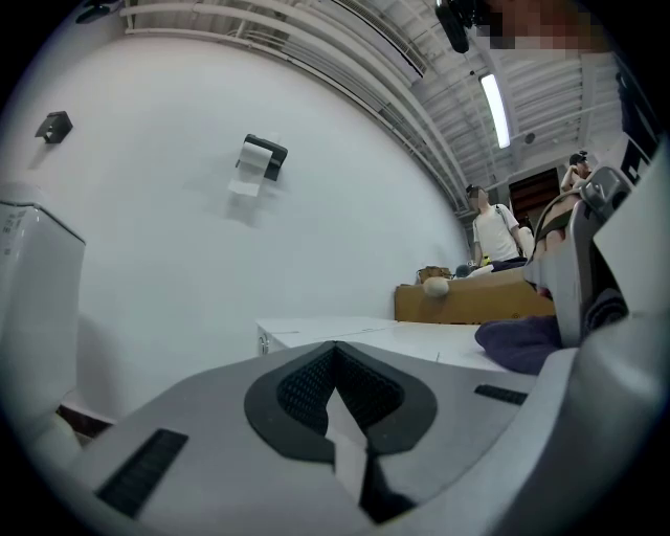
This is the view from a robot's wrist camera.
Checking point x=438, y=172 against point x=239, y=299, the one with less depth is point x=239, y=299.
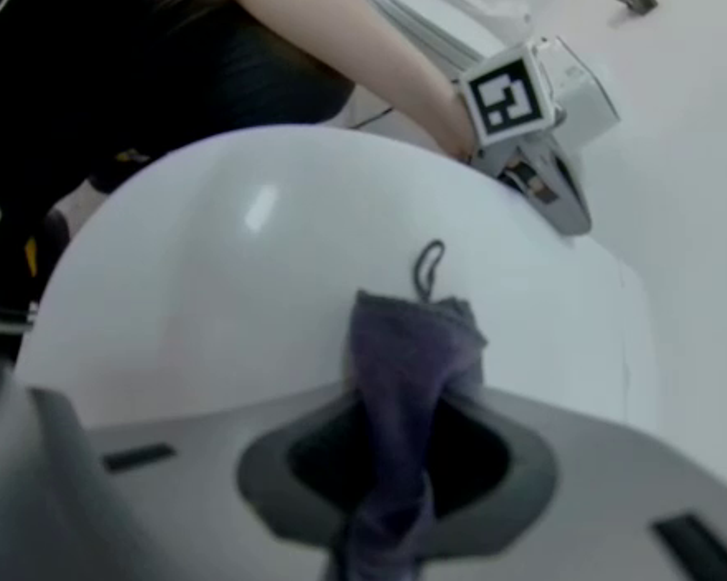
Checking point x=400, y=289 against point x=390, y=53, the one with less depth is point x=400, y=289.
